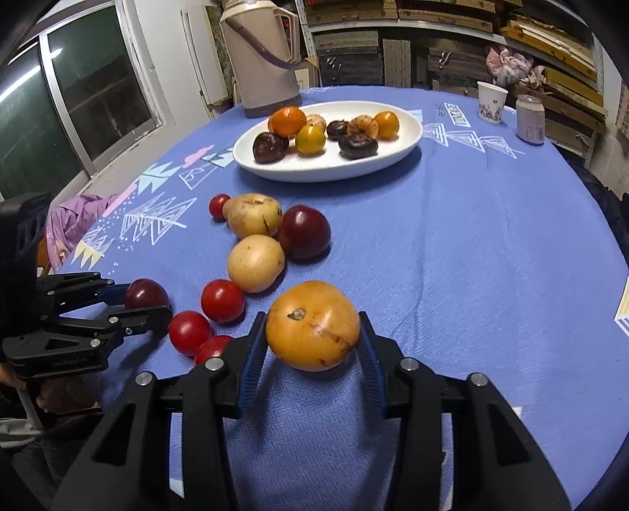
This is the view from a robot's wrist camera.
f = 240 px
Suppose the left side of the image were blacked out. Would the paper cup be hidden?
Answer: no
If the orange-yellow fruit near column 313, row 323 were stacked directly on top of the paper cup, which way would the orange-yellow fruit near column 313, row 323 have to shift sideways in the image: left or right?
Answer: right
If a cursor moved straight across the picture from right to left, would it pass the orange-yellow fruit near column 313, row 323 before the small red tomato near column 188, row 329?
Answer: yes
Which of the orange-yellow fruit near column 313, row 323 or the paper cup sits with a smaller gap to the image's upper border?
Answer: the paper cup
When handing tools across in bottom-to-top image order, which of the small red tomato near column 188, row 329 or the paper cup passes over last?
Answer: the paper cup
